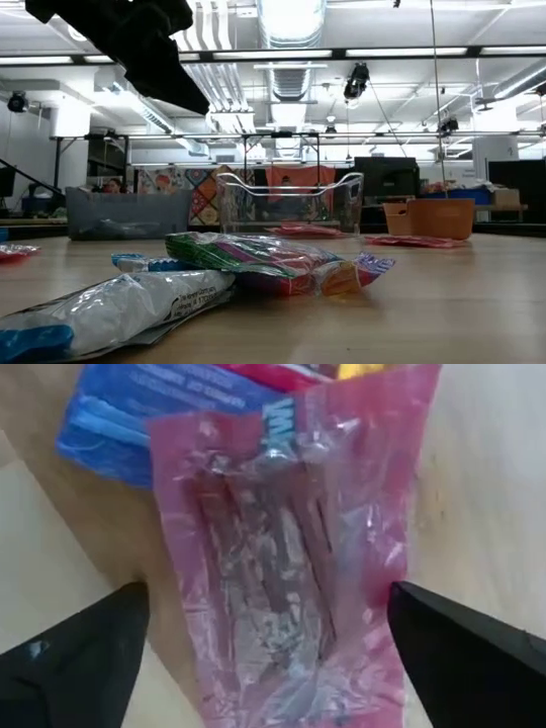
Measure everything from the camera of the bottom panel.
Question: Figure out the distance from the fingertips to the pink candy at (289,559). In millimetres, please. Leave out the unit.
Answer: 17

